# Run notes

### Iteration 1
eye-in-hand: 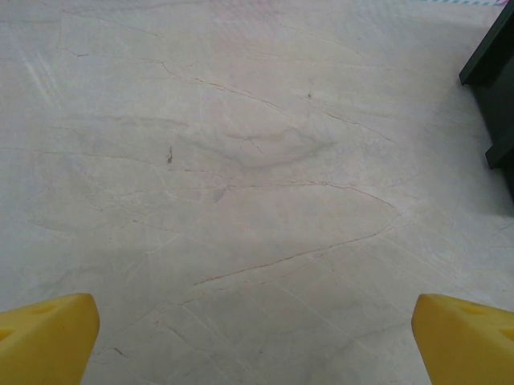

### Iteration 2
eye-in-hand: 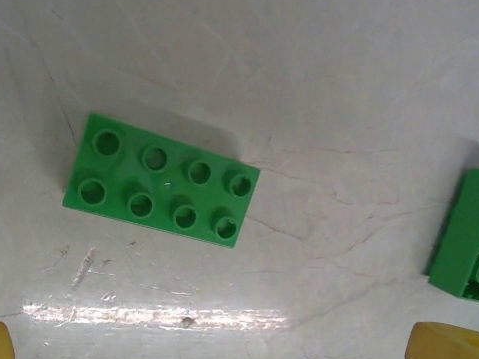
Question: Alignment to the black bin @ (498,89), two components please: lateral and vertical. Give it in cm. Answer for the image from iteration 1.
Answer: 17.0 cm right, 4.2 cm up

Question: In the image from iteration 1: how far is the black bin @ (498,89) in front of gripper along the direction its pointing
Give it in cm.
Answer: 15.7 cm

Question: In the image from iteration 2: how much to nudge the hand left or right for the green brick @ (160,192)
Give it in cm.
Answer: 1.6 cm left

